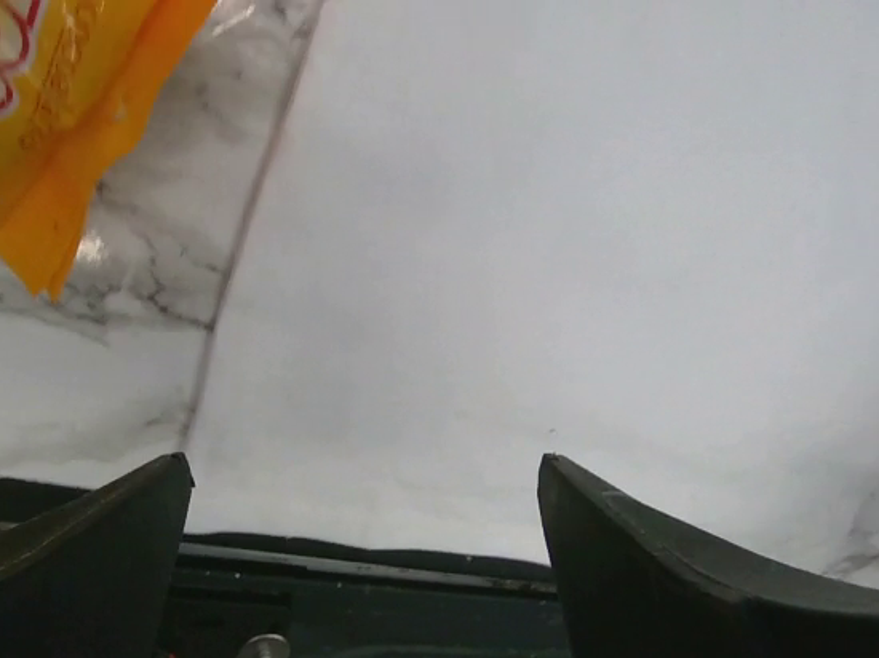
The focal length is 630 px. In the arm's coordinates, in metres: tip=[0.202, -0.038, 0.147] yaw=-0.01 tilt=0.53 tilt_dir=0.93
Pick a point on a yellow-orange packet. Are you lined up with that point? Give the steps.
Yellow-orange packet: pixel (8, 103)
Going straight down, the gripper lands at: (267, 302)
Gap right in the image ~ -0.069 m
Gap up in the image ~ 0.080 m
Image right, in the arm's axes = (cos(yaw), sin(yaw)) = (cos(-0.01), sin(-0.01)) = (1.000, -0.010)
Image up, in the arm's axes = (-sin(yaw), cos(yaw)) = (0.010, 1.000)
Move = gap right * image right + gap up * image up = -0.069 * (1.000, -0.010) + 0.080 * (0.010, 1.000) = (-0.068, 0.081) m
New position = tip + move = (0.202, -0.038) + (-0.068, 0.081) = (0.134, 0.043) m
Distance to move = sqrt((-0.068)**2 + 0.081**2) = 0.106 m
Lined up (within 0.02 m)? 0.106 >= 0.02, so no
